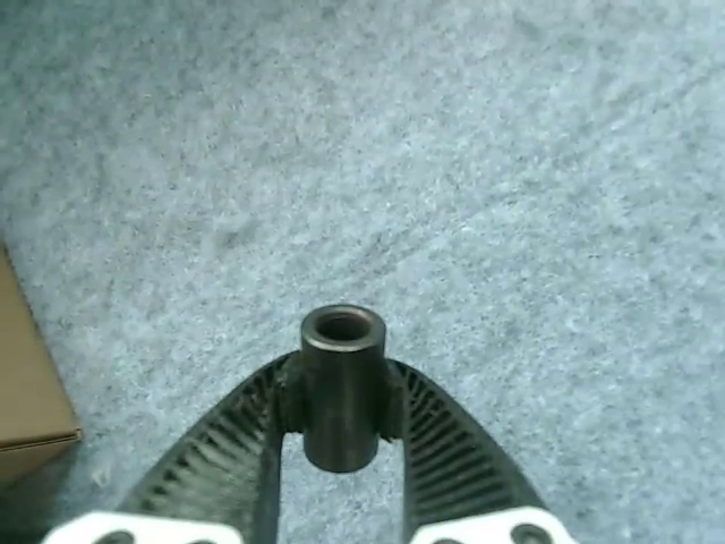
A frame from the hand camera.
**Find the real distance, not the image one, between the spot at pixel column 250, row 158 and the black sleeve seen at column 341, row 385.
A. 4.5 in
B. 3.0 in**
A

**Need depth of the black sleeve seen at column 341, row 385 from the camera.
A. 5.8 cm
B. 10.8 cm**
B

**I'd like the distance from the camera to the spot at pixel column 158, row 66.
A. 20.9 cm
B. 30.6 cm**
A

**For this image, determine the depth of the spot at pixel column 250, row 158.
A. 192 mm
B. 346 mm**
A

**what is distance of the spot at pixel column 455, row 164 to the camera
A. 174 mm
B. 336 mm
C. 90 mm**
A

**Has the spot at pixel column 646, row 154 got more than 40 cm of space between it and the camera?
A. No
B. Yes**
A

